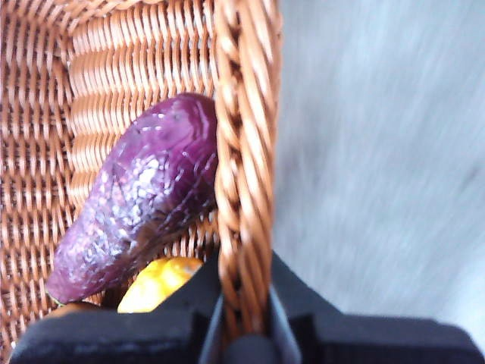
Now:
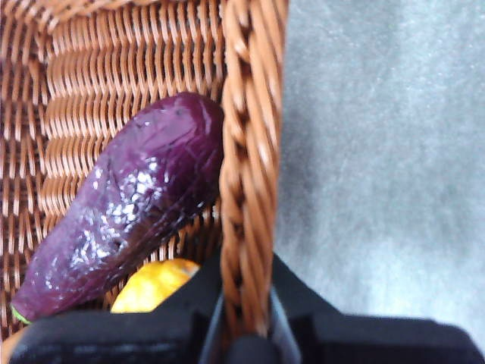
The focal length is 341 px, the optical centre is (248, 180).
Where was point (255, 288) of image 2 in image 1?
moved
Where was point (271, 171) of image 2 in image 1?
moved
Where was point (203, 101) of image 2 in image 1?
moved
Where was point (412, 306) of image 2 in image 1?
out of view
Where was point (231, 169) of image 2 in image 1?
moved
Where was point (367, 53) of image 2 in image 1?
out of view
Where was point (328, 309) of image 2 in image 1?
on the gripper
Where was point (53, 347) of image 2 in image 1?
on the gripper
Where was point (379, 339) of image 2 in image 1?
on the gripper
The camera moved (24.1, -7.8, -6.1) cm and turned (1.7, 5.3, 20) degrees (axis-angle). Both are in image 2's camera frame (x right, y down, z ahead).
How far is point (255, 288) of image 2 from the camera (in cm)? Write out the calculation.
Match in image 1: it moved, so can't triangulate
Depth by eye: about 8.9 cm
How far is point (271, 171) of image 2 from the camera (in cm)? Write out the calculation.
Match in image 1: it moved, so can't triangulate
Depth by eye: about 8.6 cm
